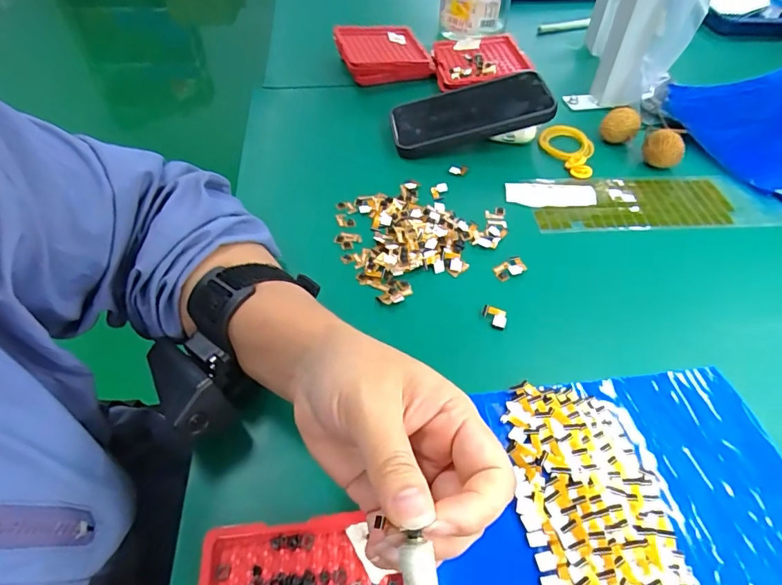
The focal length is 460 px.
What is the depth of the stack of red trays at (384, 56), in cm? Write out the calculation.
Edge pixels: (340, 57), (431, 57)
Actual size ≈ 11.2 cm
Size in the image = 431 − 340 = 91 px
Distance = focal length × actual size / size in the image = 460 × 11.2 / 91 = 56.6 cm
